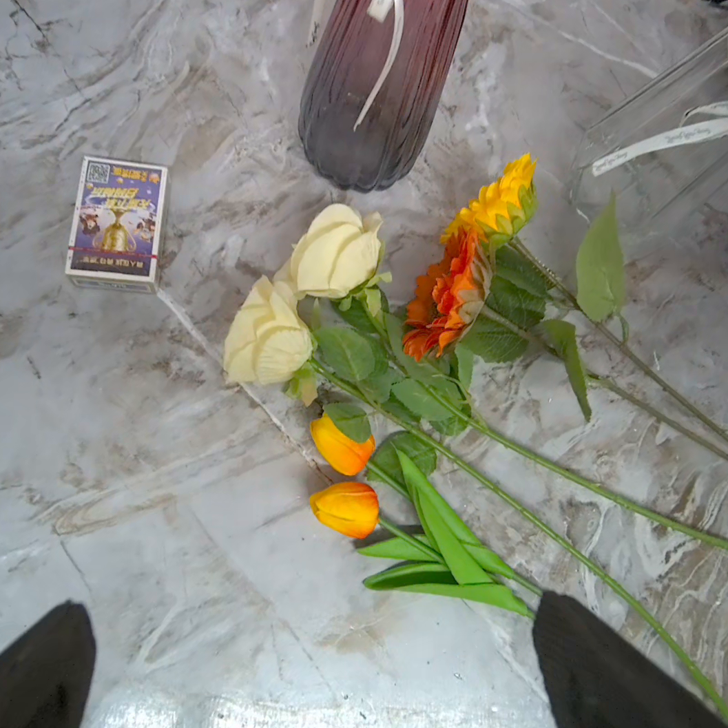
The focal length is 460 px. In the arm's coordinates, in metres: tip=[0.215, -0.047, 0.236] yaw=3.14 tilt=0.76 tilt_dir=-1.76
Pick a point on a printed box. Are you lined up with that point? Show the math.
Printed box: pixel (116, 224)
Spot straight below the gripper: (254, 538)
Error right in the image ~ -0.105 m
Error up in the image ~ 0.201 m
Image right, in the arm's axes = (cos(yaw), sin(yaw)) = (cos(3.14), sin(3.14)) = (-1.000, 0.002)
Image up, in the arm's axes = (-sin(yaw), cos(yaw)) = (-0.002, -1.000)
Move = error right * image right + error up * image up = -0.105 * (-1.000, 0.002) + 0.201 * (-0.002, -1.000) = (0.105, -0.201) m
Target = tip + move = (0.215, -0.047) + (0.105, -0.201) = (0.320, -0.248) m
Length of the move = sqrt(0.105**2 + (-0.201)**2) = 0.227 m
Lined up (within 0.02 m)? 0.227 >= 0.02, so no
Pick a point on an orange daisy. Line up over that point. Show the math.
Orange daisy: pixel (449, 295)
Spot straight below the gripper: (254, 538)
Error right in the image ~ 0.121 m
Error up in the image ~ 0.145 m
Image right, in the arm's axes = (cos(yaw), sin(yaw)) = (cos(3.14), sin(3.14)) = (-1.000, 0.002)
Image up, in the arm's axes = (-sin(yaw), cos(yaw)) = (-0.002, -1.000)
Move = error right * image right + error up * image up = 0.121 * (-1.000, 0.002) + 0.145 * (-0.002, -1.000) = (-0.121, -0.145) m
Target = tip + move = (0.215, -0.047) + (-0.121, -0.145) = (0.094, -0.192) m
Length of the move = sqrt((-0.121)**2 + (-0.145)**2) = 0.189 m
Lined up before the move (within 0.02 m)? 0.189 >= 0.02, so no
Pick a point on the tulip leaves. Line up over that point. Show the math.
Tulip leaves: pixel (441, 538)
Spot straight below the gripper: (254, 538)
Error right in the image ~ 0.123 m
Error up in the image ~ -0.001 m
Image right, in the arm's axes = (cos(yaw), sin(yaw)) = (cos(3.14), sin(3.14)) = (-1.000, 0.002)
Image up, in the arm's axes = (-sin(yaw), cos(yaw)) = (-0.002, -1.000)
Move = error right * image right + error up * image up = 0.123 * (-1.000, 0.002) + (-0.001) * (-0.002, -1.000) = (-0.123, 0.001) m
Target = tip + move = (0.215, -0.047) + (-0.123, 0.001) = (0.092, -0.046) m
Length of the move = sqrt((-0.123)**2 + 0.001**2) = 0.123 m
Lined up before the move (within 0.02 m)? 0.123 >= 0.02, so no
